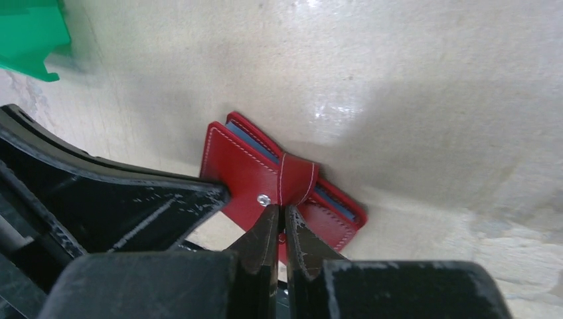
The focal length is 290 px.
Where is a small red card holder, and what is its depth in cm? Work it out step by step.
Location: (266, 175)
Opposite edges: (205, 148), (348, 241)
Size in the image = √((348 − 205)² + (241 − 148)²) = 171 px
True size ≈ 10.6 cm
Depth = focal length × true size ÷ size in the image = 290 × 10.6 ÷ 171 = 18.0 cm
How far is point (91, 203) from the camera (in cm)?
13.9
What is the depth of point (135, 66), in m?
0.209
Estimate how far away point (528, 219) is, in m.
0.122
